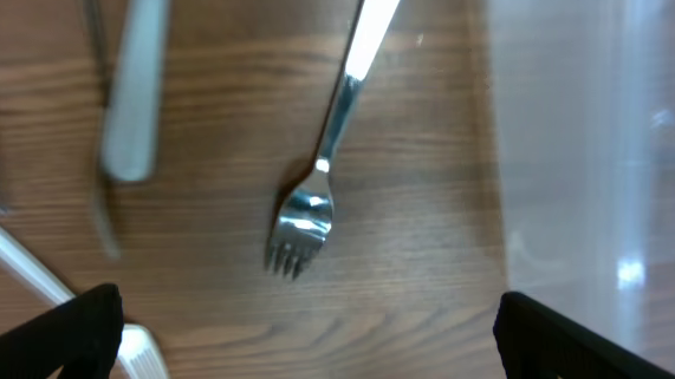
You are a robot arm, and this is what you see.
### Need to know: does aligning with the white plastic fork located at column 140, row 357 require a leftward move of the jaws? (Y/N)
Y.

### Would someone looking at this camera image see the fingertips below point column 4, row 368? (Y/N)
N.

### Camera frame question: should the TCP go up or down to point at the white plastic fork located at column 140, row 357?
down

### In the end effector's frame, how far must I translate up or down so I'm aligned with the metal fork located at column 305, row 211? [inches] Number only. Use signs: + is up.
-1.5

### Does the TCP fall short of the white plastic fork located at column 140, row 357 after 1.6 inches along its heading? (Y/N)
Y.

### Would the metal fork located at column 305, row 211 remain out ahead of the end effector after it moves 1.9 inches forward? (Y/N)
Y.

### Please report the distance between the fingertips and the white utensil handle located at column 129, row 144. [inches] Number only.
5.4

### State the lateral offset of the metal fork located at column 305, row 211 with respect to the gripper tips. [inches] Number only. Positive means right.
-0.1

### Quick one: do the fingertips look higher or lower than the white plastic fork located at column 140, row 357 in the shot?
Higher.

